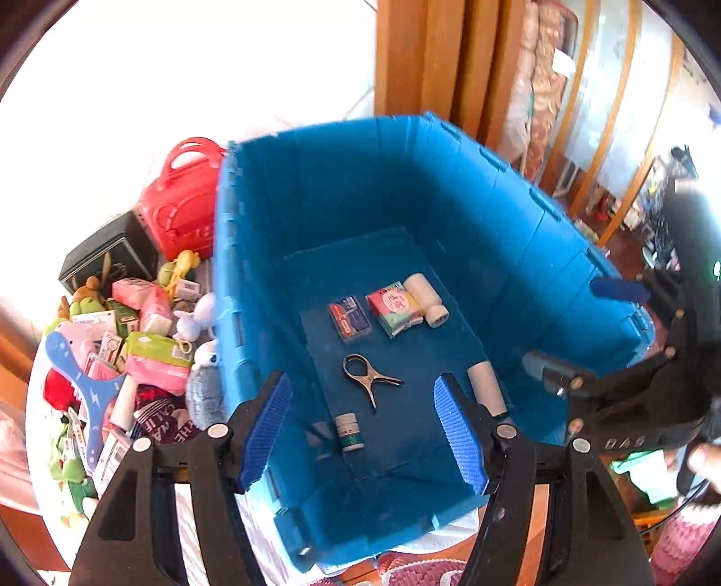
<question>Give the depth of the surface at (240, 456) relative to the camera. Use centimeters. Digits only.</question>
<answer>6.7</answer>
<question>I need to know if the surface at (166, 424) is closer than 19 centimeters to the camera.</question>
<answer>Nope</answer>
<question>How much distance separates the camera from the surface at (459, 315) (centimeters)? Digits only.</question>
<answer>51.9</answer>
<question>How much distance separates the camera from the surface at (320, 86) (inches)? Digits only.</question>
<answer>20.1</answer>
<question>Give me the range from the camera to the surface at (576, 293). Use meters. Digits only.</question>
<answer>0.268</answer>
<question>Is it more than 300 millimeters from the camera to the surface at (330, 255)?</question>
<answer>Yep</answer>
